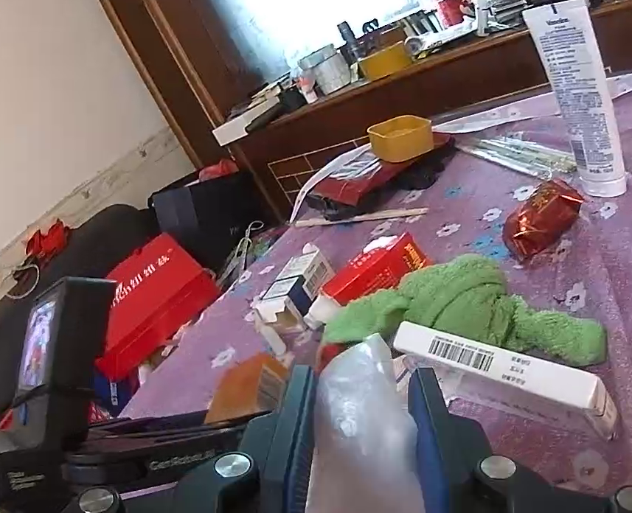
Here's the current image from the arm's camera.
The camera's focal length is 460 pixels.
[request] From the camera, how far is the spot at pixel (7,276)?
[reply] roughly 130.0 centimetres
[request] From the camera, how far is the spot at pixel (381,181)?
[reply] roughly 49.5 centimetres
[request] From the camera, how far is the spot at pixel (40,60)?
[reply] roughly 139.5 centimetres
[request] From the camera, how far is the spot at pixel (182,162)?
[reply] roughly 180.8 centimetres
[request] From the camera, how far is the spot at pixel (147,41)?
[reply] roughly 144.0 centimetres
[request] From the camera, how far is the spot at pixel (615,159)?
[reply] roughly 28.9 centimetres
